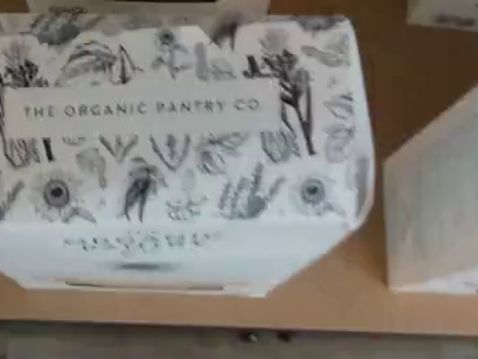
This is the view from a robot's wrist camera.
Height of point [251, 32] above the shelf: 19.2 cm.
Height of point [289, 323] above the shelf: 0.0 cm.
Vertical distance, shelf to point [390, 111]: 0.0 cm.
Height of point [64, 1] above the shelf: 3.4 cm.
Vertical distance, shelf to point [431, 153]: 7.6 cm.
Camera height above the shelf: 41.2 cm.
